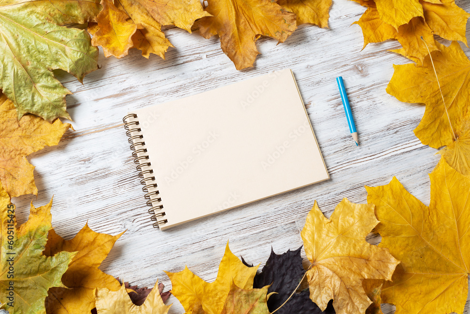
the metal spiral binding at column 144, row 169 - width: 0.6 inches
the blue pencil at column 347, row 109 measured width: 0.3 inches
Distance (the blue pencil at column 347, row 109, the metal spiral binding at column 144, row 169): 10.1 inches
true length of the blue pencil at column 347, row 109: 3.4 inches
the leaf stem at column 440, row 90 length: 5.2 inches
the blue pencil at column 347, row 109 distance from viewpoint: 18.2 inches
